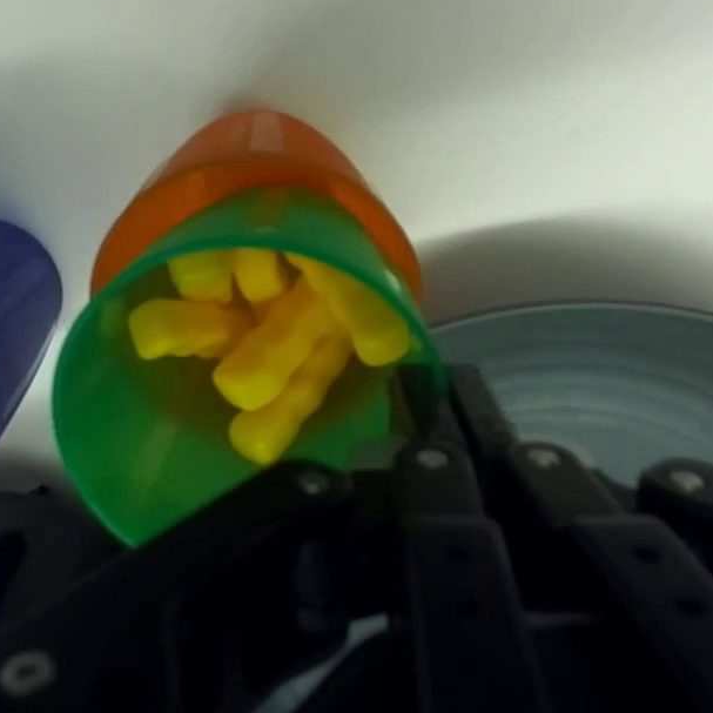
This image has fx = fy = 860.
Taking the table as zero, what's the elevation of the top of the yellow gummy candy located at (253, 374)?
Roughly 11.0cm.
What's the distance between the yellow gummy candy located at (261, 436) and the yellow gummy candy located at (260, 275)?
Roughly 3.6cm.
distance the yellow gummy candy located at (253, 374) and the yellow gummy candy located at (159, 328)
Roughly 2.3cm.
